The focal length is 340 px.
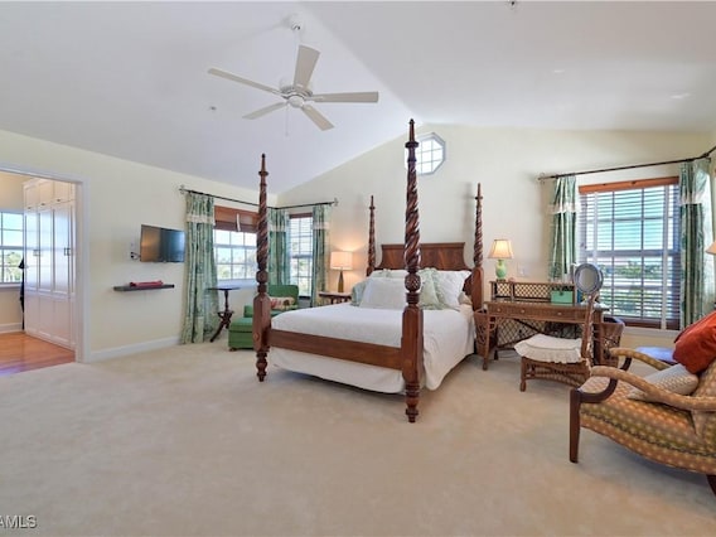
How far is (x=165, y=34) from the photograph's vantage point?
2.75 meters

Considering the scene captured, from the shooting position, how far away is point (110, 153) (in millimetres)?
4202

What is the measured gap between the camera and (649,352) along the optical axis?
9.71ft

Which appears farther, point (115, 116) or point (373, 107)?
point (373, 107)

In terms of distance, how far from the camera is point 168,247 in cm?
469

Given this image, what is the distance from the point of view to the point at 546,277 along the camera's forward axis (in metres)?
4.42

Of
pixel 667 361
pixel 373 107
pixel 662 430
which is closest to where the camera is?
pixel 662 430

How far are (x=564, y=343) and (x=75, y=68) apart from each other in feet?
16.4

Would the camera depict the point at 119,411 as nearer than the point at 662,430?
No

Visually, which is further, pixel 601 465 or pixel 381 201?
pixel 381 201

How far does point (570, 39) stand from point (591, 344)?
9.16 ft

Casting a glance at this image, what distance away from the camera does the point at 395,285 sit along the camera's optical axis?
4156 millimetres

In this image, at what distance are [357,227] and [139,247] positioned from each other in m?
3.19

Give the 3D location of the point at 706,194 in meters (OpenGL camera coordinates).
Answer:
(3.45, 0.73, -3.46)

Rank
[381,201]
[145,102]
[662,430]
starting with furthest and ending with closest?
[381,201], [145,102], [662,430]

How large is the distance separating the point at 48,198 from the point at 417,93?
545 cm

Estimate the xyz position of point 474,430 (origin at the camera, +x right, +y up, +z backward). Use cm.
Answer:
(86, -121, -257)

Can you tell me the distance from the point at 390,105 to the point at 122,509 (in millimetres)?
4533

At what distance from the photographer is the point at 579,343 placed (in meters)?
3.30

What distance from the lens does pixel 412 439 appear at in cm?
243

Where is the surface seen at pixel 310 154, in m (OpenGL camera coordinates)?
(-0.73, 1.75, -5.25)

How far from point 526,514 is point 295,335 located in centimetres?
233

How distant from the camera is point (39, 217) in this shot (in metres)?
5.18
